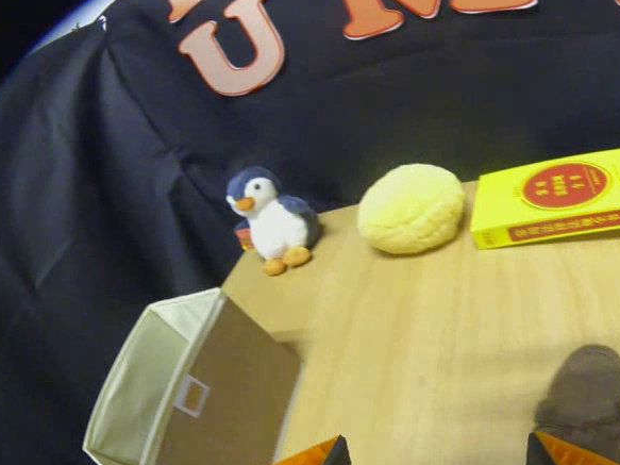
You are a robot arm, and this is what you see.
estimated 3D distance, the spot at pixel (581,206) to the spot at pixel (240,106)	81cm
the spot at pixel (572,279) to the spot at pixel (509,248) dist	11cm
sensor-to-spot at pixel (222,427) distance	31cm
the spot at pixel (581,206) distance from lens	34cm
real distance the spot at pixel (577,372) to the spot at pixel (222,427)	34cm
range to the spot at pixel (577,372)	18cm
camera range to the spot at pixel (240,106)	86cm
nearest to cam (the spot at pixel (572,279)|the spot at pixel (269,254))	The spot at pixel (572,279)
